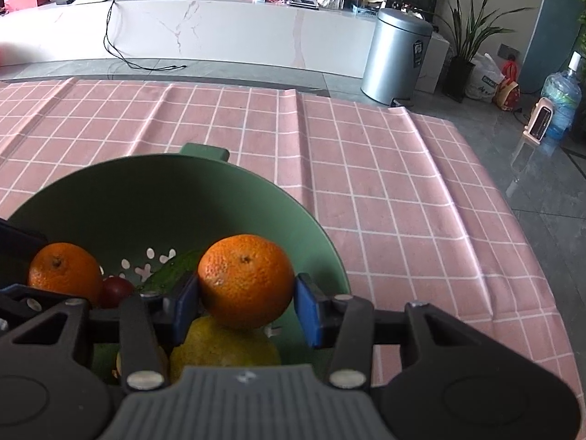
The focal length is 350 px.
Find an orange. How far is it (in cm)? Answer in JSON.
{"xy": [246, 274], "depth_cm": 12.9}
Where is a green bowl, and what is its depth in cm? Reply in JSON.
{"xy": [121, 209], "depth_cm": 22.2}
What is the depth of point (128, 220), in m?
0.229
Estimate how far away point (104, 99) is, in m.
0.427
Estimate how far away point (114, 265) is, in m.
0.234
